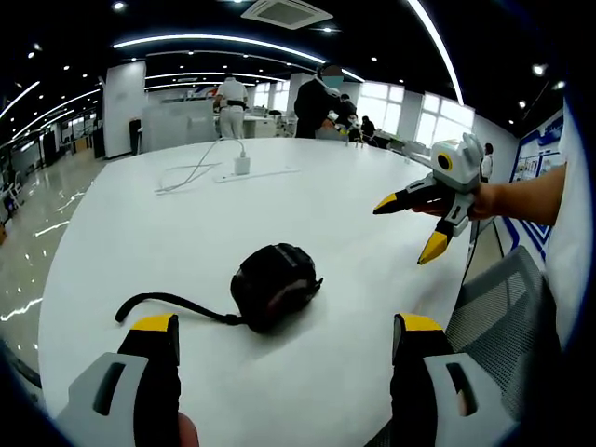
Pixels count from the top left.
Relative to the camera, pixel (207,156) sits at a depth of 68.9 centimeters.
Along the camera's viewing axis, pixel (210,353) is 15.7 centimeters out.
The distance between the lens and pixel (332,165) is 78.5 centimeters.
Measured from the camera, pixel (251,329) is 18.8 centimeters away.
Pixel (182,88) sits 444.5 centimeters from the camera.
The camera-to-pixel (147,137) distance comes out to 74.7 centimeters.
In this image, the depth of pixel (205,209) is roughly 37.4 centimeters.
